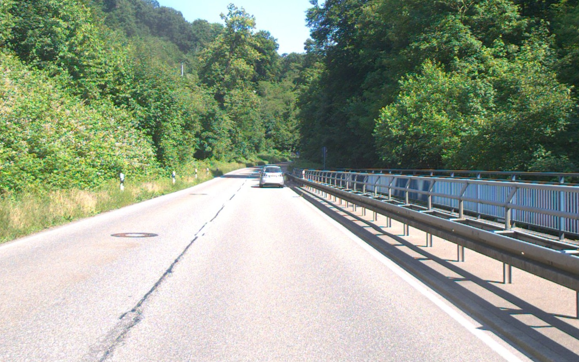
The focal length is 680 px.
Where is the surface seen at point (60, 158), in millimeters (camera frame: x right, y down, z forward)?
(-7840, -717, 23264)

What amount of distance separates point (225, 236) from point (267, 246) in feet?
6.34

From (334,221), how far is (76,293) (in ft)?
39.0

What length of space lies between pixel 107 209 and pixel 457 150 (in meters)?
19.0

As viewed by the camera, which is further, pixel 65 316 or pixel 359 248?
pixel 359 248

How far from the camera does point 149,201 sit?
2907cm

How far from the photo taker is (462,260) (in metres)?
10.7

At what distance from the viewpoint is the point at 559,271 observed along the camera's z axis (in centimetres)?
650

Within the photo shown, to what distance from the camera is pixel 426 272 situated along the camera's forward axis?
32.2ft

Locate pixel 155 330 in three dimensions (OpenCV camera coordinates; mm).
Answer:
(-1292, 1366, 6580)

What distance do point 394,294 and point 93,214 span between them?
49.9ft

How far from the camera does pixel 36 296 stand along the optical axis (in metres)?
8.08

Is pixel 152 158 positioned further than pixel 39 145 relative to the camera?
Yes

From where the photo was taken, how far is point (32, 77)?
33363 millimetres

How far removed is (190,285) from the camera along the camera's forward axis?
29.6 ft

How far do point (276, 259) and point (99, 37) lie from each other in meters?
35.2

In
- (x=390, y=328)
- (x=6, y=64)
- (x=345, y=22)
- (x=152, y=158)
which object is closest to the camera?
(x=390, y=328)

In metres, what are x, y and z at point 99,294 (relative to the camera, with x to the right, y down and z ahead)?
(-2.31, 1.31, 8.31)

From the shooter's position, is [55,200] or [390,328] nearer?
[390,328]

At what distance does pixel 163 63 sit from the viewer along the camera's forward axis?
45110mm

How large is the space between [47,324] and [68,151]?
20975 mm

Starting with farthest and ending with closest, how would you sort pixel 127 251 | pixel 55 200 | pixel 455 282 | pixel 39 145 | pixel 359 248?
1. pixel 39 145
2. pixel 55 200
3. pixel 359 248
4. pixel 127 251
5. pixel 455 282

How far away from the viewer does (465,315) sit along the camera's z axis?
7.32 m
